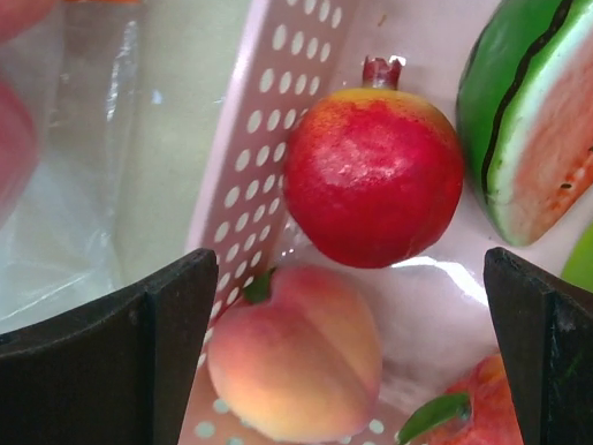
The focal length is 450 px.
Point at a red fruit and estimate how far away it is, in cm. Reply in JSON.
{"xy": [374, 160], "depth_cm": 15.5}
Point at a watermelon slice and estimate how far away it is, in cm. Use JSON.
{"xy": [592, 43], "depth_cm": 13.7}
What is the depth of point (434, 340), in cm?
23.8
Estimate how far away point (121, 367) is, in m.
0.088
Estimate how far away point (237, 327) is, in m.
0.181
